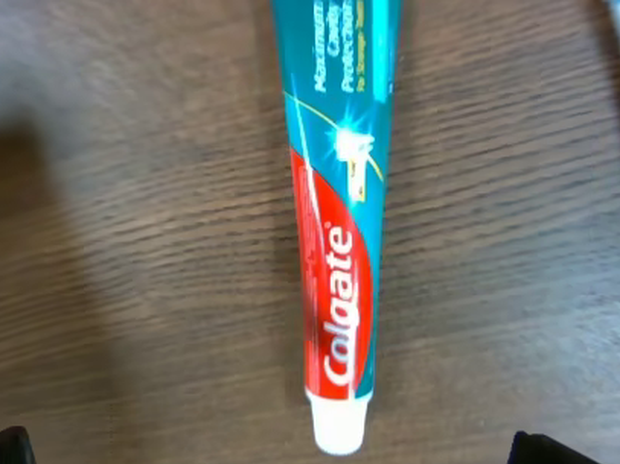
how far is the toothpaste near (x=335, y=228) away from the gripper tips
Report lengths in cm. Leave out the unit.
5.9
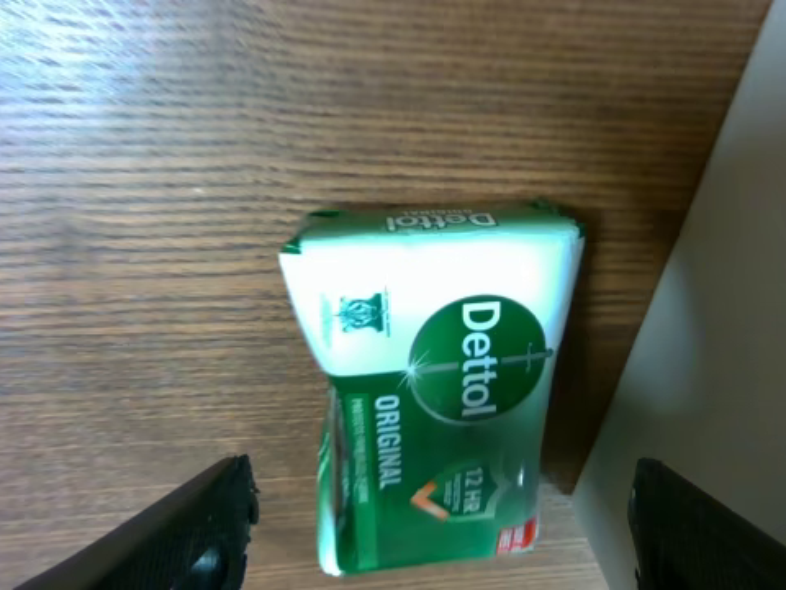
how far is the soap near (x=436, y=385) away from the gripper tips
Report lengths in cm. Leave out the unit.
1.9
